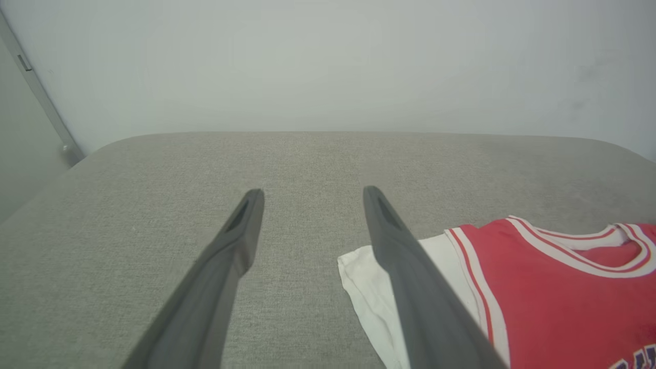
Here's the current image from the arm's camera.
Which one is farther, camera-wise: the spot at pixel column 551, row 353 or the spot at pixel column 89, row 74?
The spot at pixel column 89, row 74.
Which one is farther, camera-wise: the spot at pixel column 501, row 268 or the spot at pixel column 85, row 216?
The spot at pixel column 85, row 216.
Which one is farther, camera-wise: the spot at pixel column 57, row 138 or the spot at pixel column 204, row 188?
The spot at pixel column 57, row 138.
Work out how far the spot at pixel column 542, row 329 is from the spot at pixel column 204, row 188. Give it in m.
0.370 meters.
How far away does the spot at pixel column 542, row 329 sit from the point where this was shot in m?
0.185 meters.
